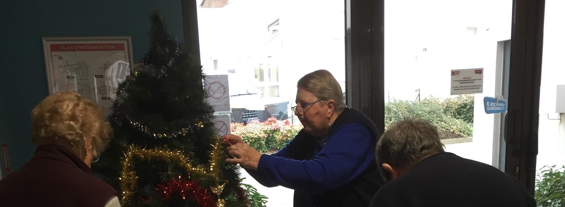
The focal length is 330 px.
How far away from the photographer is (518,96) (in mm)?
2225

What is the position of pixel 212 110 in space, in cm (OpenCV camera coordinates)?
(-24, 2, 114)

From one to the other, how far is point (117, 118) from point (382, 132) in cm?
160

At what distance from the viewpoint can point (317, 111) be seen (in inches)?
55.1

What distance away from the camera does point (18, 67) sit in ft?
4.97

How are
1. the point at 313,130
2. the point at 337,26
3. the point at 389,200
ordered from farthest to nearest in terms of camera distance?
1. the point at 337,26
2. the point at 313,130
3. the point at 389,200

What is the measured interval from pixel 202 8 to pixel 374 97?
3.80ft

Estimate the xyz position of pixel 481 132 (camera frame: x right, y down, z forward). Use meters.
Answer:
(1.48, 0.21, 2.45)

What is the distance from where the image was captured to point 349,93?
6.89ft

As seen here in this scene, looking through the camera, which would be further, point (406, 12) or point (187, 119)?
point (406, 12)

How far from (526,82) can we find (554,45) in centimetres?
39

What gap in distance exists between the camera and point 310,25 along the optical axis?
2.16m

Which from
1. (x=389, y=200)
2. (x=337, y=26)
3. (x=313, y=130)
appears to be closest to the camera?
(x=389, y=200)

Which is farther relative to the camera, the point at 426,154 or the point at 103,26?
the point at 103,26

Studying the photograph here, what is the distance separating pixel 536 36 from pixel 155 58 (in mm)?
2361

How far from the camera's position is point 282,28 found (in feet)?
7.02

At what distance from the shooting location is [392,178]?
4.13 feet

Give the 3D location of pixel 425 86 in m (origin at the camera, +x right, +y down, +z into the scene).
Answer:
(0.99, -0.12, 2.29)

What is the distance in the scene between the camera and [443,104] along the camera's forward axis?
2316 millimetres

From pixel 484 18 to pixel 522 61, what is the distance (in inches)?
14.9

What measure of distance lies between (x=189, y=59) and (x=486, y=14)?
217cm

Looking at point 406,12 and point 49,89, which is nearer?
point 49,89

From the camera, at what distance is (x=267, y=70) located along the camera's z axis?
6.89 ft
